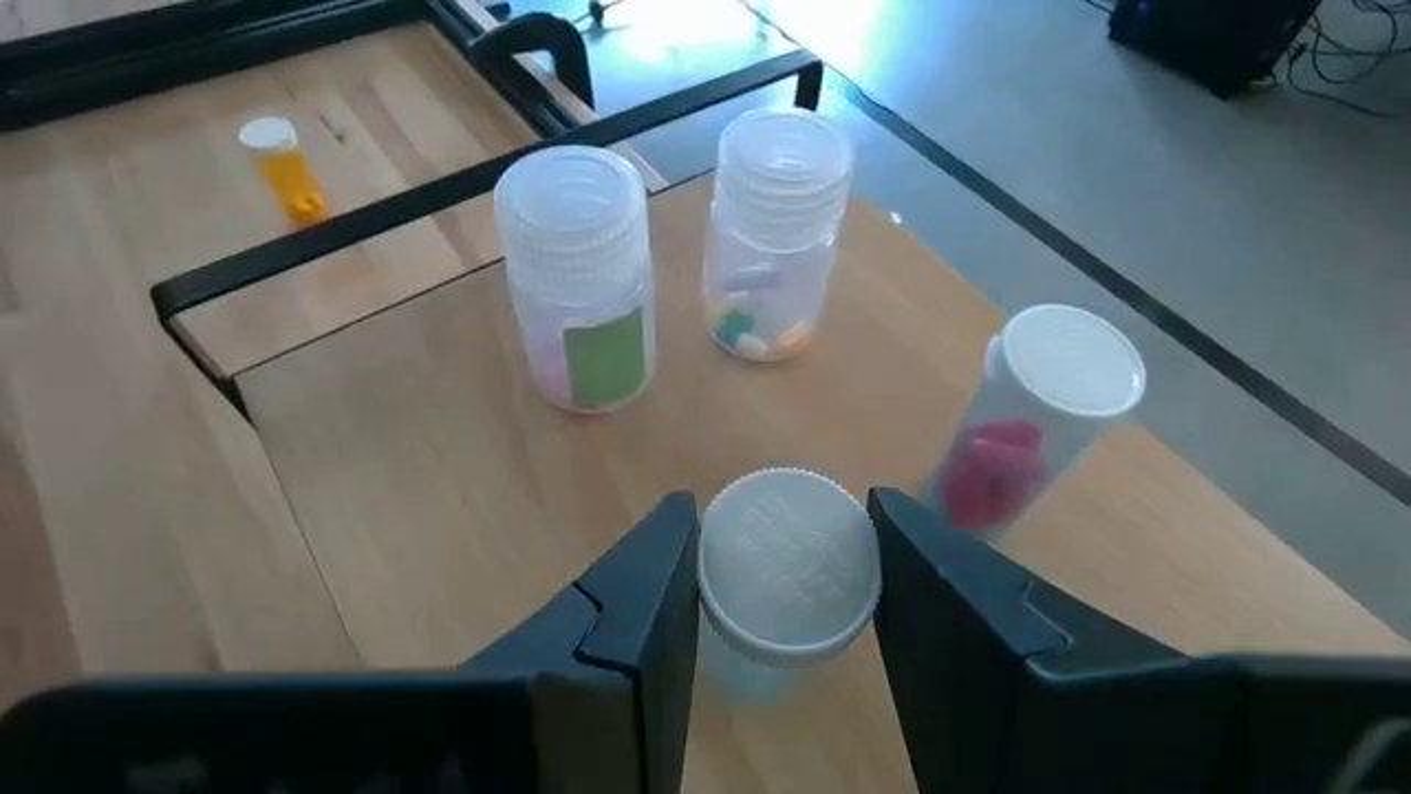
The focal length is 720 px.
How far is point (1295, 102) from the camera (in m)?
2.158
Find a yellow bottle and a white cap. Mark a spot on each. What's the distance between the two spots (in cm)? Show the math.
Yellow bottle: pixel (267, 135), depth ≈ 38.5 cm
White cap: pixel (785, 565), depth ≈ 9.6 cm
Offset in the image plane ≈ 30.3 cm
Depth offset = 38.5 - 9.6 = 28.9 cm
Total distance = √(offset in the image plane² + depth offset²) = √(30.3² + 28.9²) = 41.9 cm
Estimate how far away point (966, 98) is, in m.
2.078
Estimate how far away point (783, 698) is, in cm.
15.2
